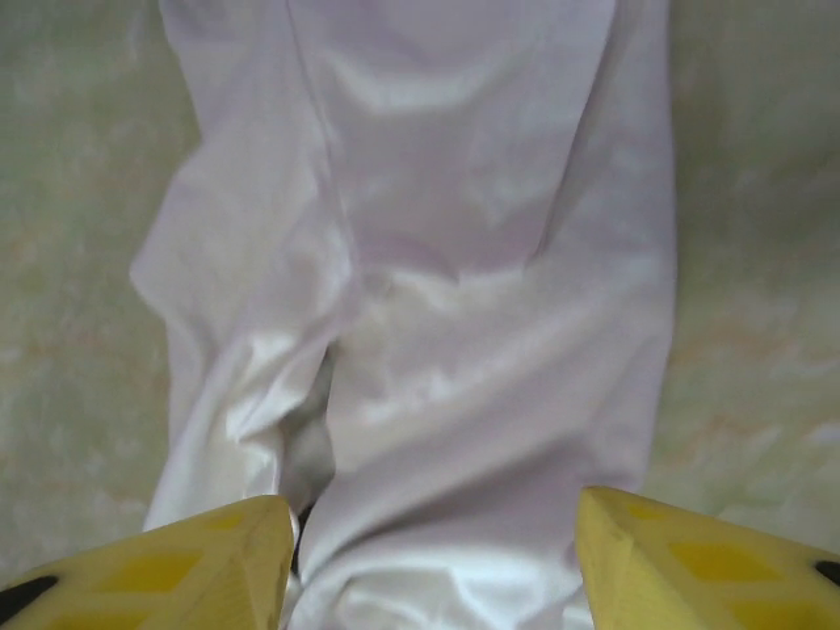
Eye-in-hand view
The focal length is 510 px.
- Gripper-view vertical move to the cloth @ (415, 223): up
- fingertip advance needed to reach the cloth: 6 inches
